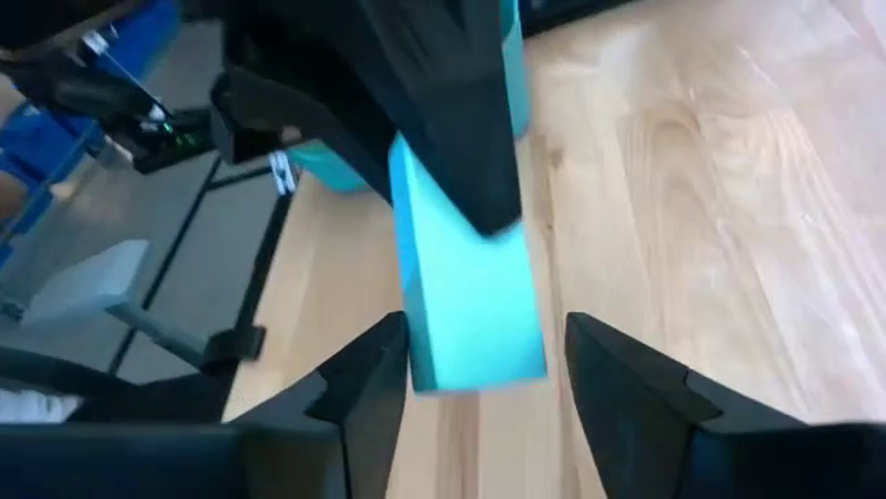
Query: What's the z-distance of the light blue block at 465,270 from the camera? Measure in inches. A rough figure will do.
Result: 4 in
